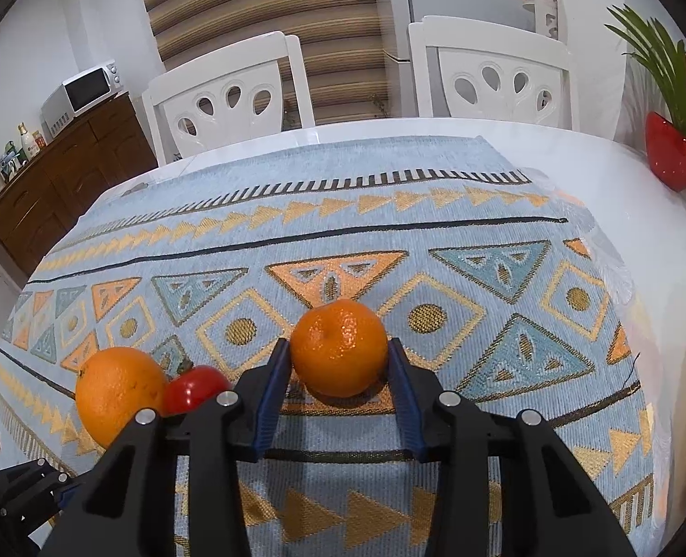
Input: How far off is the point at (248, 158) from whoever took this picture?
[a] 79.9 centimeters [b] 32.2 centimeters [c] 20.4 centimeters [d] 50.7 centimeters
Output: [b]
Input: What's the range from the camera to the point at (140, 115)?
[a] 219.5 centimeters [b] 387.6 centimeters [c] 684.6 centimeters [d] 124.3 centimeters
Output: [d]
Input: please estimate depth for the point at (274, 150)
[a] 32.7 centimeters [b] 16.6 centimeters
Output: [a]
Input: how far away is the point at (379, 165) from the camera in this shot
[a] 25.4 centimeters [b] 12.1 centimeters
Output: [a]
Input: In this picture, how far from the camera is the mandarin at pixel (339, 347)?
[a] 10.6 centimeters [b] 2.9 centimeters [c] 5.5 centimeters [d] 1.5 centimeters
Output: [a]
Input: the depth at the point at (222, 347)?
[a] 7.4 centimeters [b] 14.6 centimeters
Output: [b]
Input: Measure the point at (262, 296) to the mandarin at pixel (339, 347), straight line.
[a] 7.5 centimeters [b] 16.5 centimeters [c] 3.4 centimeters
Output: [a]
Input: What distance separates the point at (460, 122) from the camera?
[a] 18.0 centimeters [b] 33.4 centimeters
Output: [b]
